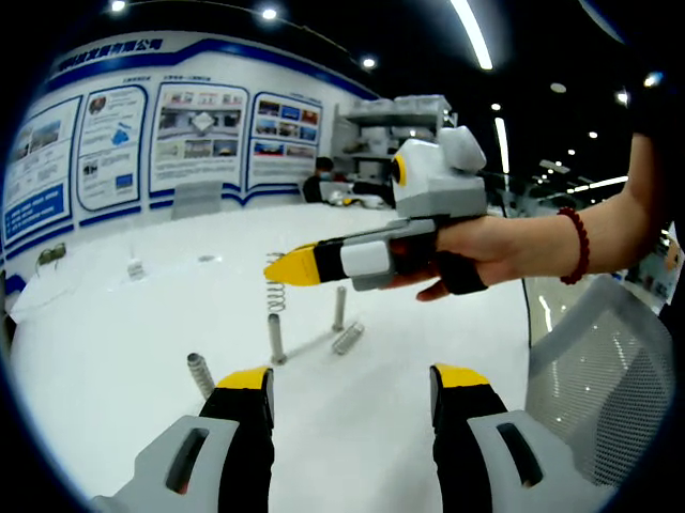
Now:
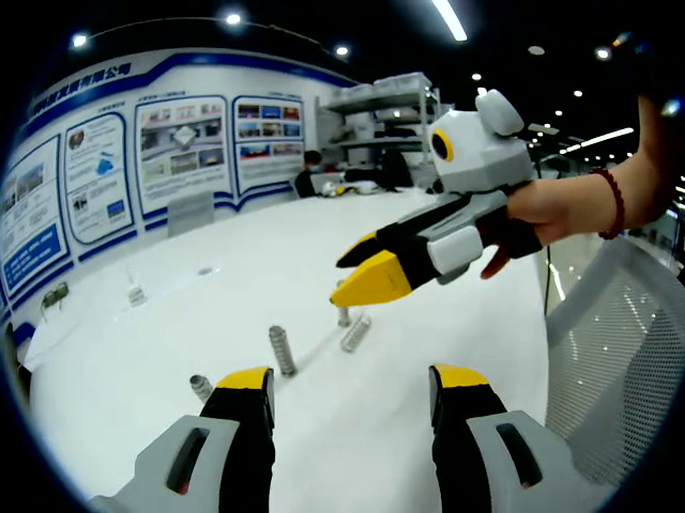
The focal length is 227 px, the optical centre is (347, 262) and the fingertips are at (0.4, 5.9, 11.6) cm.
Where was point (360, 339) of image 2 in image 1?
[351, 344]
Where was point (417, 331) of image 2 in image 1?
[407, 344]
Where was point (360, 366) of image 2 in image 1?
[351, 368]
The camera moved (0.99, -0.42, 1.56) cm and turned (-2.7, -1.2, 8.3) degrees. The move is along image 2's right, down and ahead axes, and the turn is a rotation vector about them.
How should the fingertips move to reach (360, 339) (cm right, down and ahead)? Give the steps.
In image 1: (351, 344)
Lens distortion: small
With the camera's turn undone = (351, 344) rotated by (2.7, 1.2, -8.3) degrees = (367, 330)
Parallax in y = 330 - 339 = -9 px, too small to triangulate
Depth ≈ 24.3 cm
Right of the camera ≈ 1.4 cm
Down from the camera ≈ 8.7 cm
From the fingertips = (right, down, depth) - fingertips = (1.4, 8.7, 24.3) - (0.4, 5.9, 11.6) = (1.0, 2.8, 12.7) cm
Between the fingers? no
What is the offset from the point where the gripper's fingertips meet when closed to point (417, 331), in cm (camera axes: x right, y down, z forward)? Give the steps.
In image 1: (407, 344)
Lens distortion: small
With the camera's turn undone = (407, 344) rotated by (2.7, 1.2, -8.3) degrees = (422, 323)
Parallax in y = 323 - 331 = -8 px, too small to triangulate
Depth ≈ 24.8 cm
Right of the camera ≈ 8.2 cm
Down from the camera ≈ 8.2 cm
From the fingertips = (right, down, depth) - fingertips = (8.2, 8.2, 24.8) - (0.4, 5.9, 11.6) = (7.8, 2.3, 13.2) cm
Between the fingers? no
